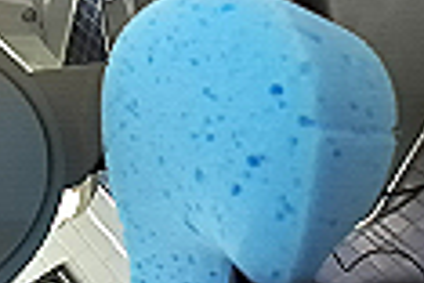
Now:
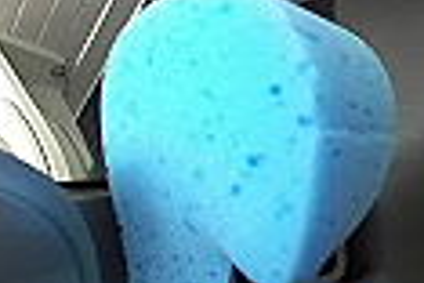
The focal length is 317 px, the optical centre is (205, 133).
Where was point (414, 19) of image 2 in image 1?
out of view
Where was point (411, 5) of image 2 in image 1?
out of view
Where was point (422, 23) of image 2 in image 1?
out of view
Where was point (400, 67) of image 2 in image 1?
out of view
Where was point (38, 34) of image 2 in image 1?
out of view
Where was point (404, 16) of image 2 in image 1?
out of view
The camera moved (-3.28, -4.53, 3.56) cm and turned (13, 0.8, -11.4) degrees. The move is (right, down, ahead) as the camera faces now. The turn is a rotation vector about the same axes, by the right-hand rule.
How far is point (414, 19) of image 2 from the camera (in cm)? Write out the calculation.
Same point in image 1: out of view, so can't triangulate
Depth by eye ≈ 39.3 cm
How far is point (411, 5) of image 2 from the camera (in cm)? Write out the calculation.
Same point in image 1: out of view, so can't triangulate
Depth by eye ≈ 39.7 cm
